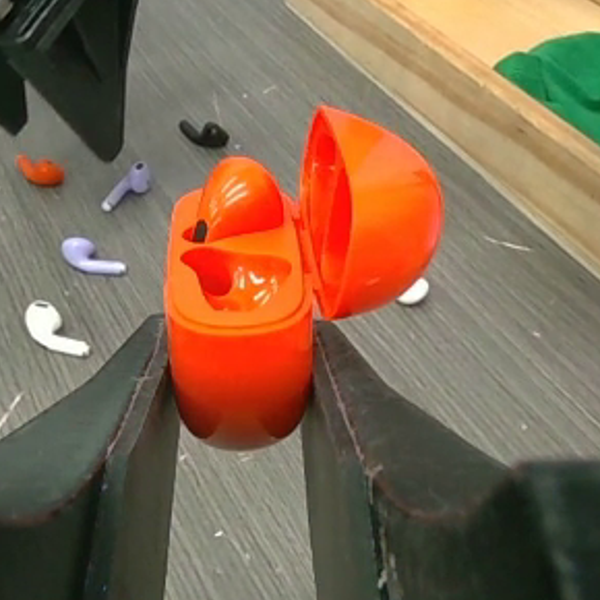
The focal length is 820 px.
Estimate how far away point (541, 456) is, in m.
0.32
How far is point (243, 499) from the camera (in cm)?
29.7
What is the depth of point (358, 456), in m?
0.08
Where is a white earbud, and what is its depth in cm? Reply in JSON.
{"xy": [40, 317], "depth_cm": 35.0}
